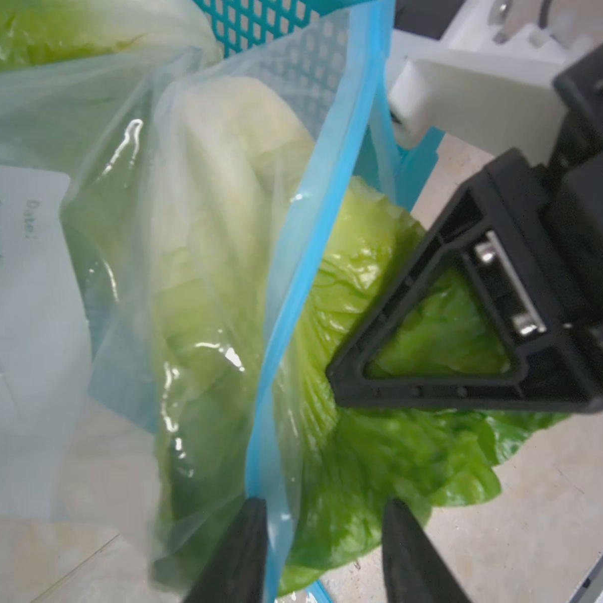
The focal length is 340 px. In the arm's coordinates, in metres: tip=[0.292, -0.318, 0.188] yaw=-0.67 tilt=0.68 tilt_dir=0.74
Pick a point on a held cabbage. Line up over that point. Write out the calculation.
Held cabbage: pixel (364, 449)
Where the gripper would land: (308, 491)
Error right in the image ≈ 0.018 m
Error up in the image ≈ 0.013 m
Image right, in the arm's axes = (cos(yaw), sin(yaw)) = (cos(-0.67), sin(-0.67)) = (0.784, -0.621)
Image up, in the arm's axes = (-sin(yaw), cos(yaw)) = (0.621, 0.784)
Move = error right · image right + error up · image up = 0.018 · (0.784, -0.621) + 0.013 · (0.621, 0.784) = (0.022, -0.001) m
Target = tip + move = (0.292, -0.318) + (0.022, -0.001) = (0.314, -0.319) m
Distance to move = √(0.022² + (-0.001)²) = 0.022 m
Lined up before moving (within 0.02 m)? 0.022 ≥ 0.02, so no
